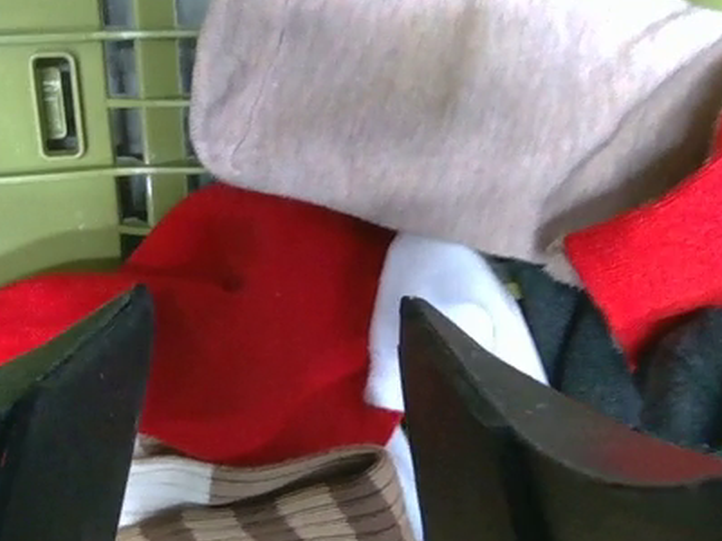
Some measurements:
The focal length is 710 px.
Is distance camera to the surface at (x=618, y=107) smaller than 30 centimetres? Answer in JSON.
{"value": true}
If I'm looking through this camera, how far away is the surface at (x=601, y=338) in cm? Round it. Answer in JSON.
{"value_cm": 20}
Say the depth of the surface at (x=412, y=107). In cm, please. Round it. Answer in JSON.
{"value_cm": 16}
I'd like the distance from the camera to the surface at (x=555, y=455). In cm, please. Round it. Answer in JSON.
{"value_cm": 7}
